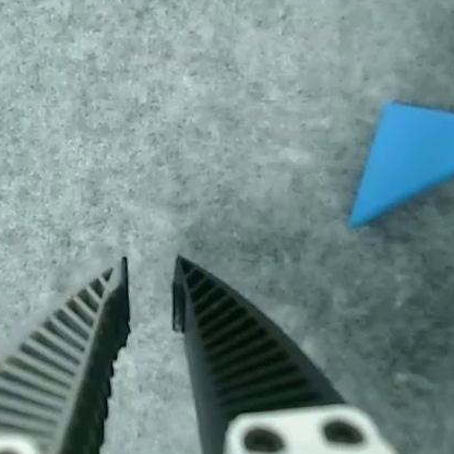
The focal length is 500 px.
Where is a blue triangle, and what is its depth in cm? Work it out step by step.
Pixel: (422, 156)
Edge pixels: (401, 104), (441, 181)
Span in the image = √((441 - 401)² + (181 - 104)²) = 87 px
Physical span ≈ 2.1 cm
Depth = focal length · physical span / span in the image = 500 · 2.1 / 87 = 12.1 cm
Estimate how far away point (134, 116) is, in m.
0.143
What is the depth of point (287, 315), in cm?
12.9
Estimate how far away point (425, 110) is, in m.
0.122
